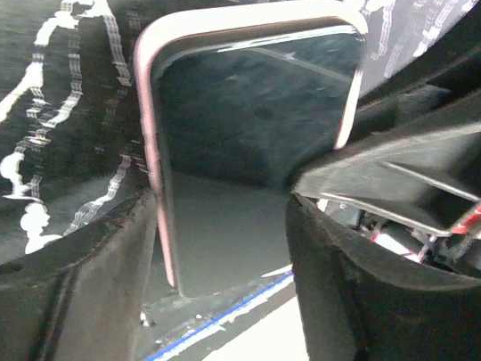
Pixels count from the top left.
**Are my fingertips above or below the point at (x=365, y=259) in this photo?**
Above.

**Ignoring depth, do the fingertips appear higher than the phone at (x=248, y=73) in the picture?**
No.

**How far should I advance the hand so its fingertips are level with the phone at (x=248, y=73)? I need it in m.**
0.012 metres.

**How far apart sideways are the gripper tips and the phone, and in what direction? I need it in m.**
0.010 metres to the right.

